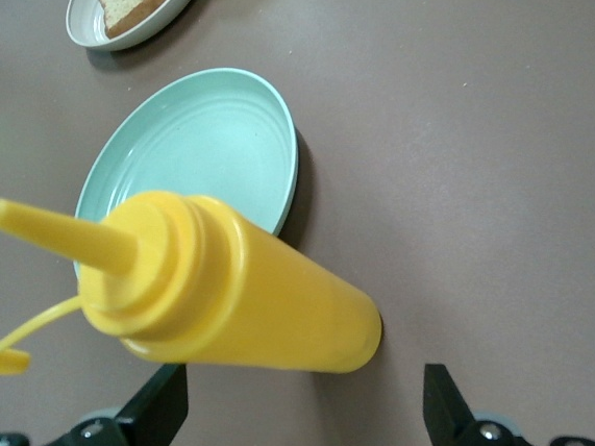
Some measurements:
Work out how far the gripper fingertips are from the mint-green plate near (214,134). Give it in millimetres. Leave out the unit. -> 221
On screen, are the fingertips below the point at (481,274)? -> yes
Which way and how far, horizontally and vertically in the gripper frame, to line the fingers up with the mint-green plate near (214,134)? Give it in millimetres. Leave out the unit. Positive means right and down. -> [-84, -113]
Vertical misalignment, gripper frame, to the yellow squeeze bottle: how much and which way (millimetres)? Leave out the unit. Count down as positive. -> -56
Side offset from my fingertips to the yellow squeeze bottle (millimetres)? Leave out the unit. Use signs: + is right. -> -24
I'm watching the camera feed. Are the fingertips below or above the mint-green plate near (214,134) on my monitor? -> below
